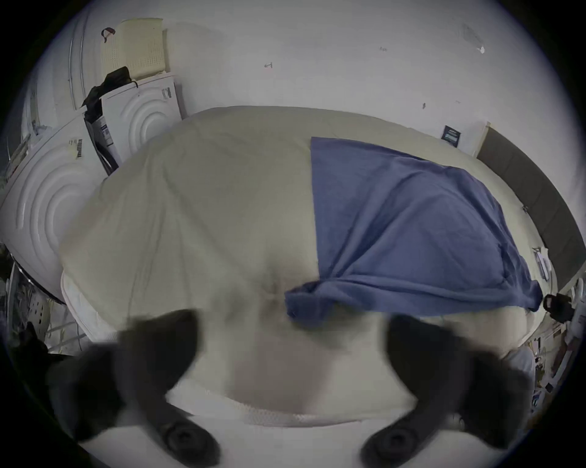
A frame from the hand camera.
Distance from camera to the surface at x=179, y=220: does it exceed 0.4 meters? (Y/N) N
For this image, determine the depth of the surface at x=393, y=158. about 0.346 meters
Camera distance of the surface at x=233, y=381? about 0.117 meters
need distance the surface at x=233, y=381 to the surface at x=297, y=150 about 0.421 meters
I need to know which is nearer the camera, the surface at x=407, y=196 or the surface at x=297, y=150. the surface at x=407, y=196
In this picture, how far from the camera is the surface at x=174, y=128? about 0.592 meters
